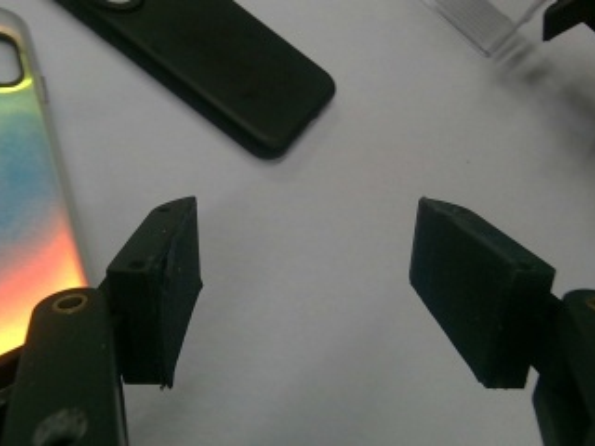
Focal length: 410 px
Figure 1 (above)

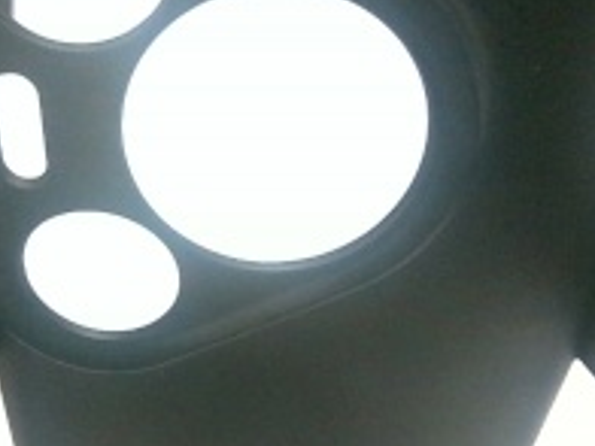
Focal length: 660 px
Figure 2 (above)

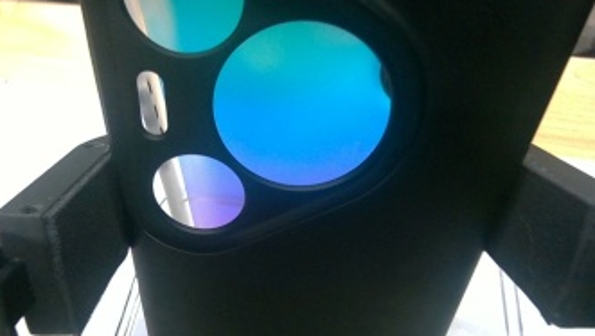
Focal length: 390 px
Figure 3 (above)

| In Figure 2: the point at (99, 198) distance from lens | 7.4 centimeters |
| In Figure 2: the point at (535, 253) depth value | 8.1 centimeters |
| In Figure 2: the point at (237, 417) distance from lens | 8.8 centimeters |
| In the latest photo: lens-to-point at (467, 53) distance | 6.6 centimeters |
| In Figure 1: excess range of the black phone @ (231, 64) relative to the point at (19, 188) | 6.2 centimeters |
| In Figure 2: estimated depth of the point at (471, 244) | 8.0 centimeters |
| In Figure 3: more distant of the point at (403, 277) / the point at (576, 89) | The point at (576, 89) |
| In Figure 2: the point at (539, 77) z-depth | 7.1 centimeters |
